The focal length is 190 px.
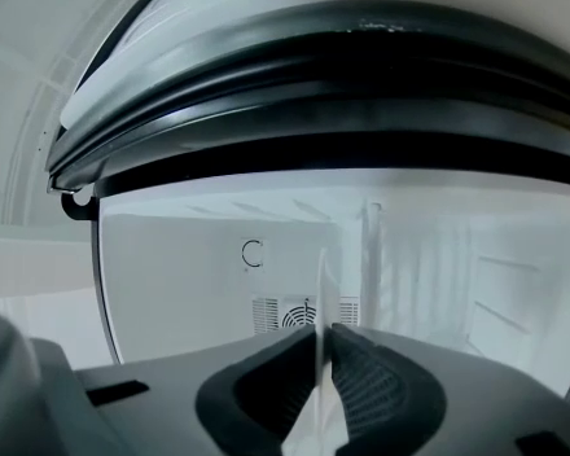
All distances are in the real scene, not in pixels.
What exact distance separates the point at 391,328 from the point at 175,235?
420 mm

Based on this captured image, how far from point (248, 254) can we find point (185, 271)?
0.143m

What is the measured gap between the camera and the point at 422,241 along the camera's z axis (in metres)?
0.237

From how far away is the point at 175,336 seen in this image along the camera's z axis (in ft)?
1.263

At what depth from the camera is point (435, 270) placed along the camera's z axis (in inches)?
9.06

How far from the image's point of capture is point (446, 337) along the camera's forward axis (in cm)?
21.9

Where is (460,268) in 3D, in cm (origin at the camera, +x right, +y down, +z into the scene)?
(25.5, 6.1, 21.4)

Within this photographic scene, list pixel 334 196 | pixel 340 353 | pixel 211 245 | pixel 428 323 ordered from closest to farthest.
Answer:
1. pixel 340 353
2. pixel 334 196
3. pixel 428 323
4. pixel 211 245

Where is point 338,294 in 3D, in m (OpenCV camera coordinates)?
(0.080, 0.103, 0.282)

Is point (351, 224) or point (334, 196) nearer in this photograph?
point (334, 196)

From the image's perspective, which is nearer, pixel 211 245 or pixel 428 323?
pixel 428 323

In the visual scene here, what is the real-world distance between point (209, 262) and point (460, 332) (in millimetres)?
446

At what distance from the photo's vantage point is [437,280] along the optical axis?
0.229 m

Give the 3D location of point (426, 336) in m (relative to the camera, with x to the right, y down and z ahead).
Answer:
(0.216, 0.174, 0.232)

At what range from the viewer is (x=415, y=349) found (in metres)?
0.064

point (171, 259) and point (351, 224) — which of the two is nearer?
point (351, 224)

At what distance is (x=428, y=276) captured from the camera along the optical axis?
0.769ft

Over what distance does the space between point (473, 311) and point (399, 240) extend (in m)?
0.175

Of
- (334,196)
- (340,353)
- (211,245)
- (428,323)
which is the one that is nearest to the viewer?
(340,353)

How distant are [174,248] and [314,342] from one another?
365 mm

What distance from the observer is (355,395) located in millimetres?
73

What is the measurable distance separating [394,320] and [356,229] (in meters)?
0.155

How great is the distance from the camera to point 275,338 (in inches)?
3.46
